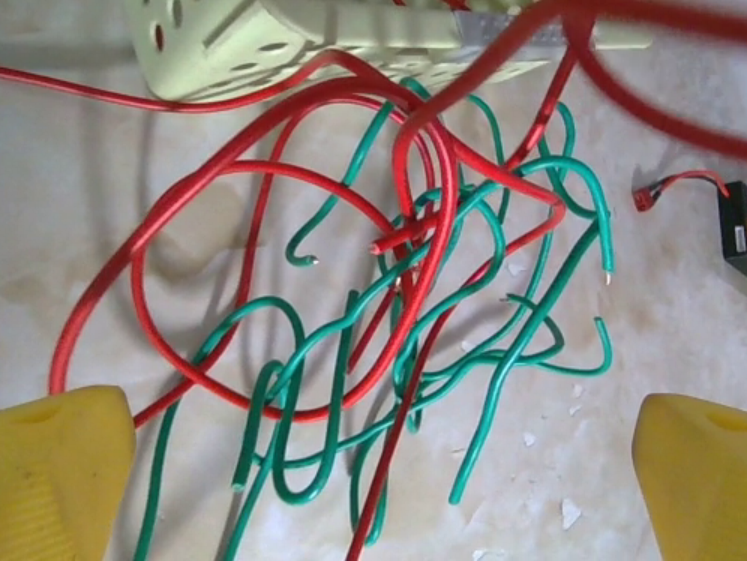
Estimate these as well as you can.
Looking through the wrist camera, the vertical separation between the gripper's forward line and the pale yellow perforated plastic basket at 246,2 is 55 mm up.
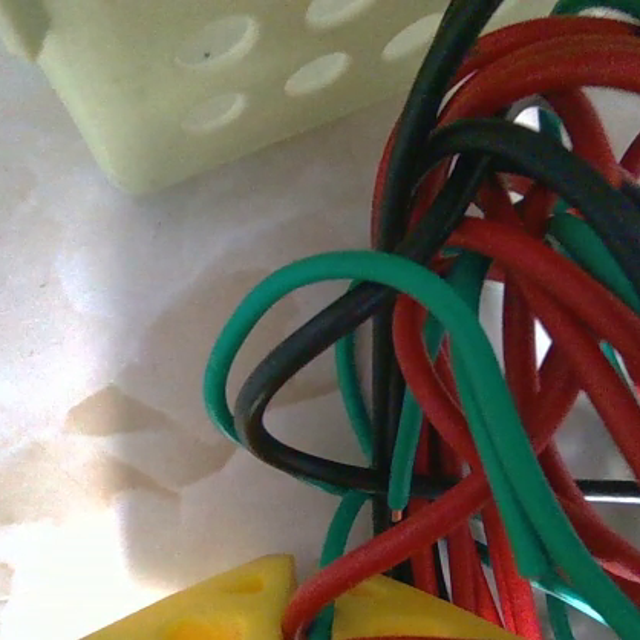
Looking through the wrist camera, the vertical separation between the gripper's forward line and the pale yellow perforated plastic basket at 175,88 is 71 mm up.
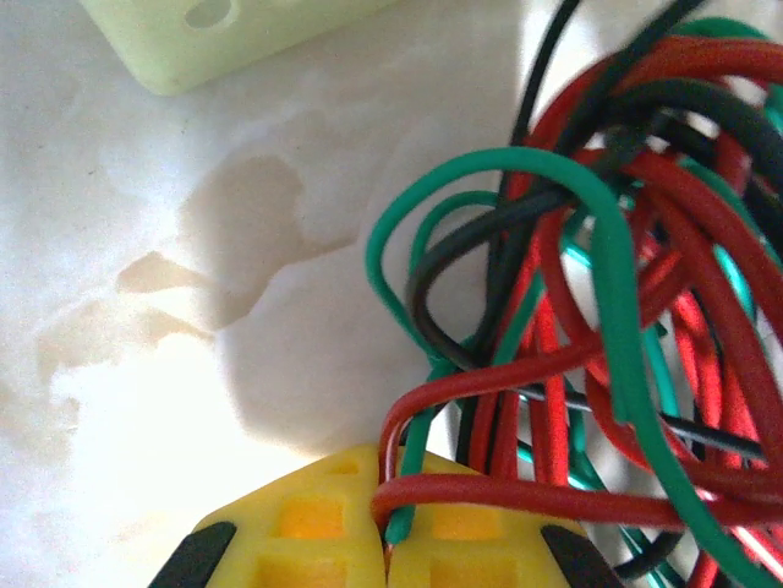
Looking through the wrist camera, the vertical separation between the gripper's forward line and the pale yellow perforated plastic basket at 175,43 is 75 mm up.
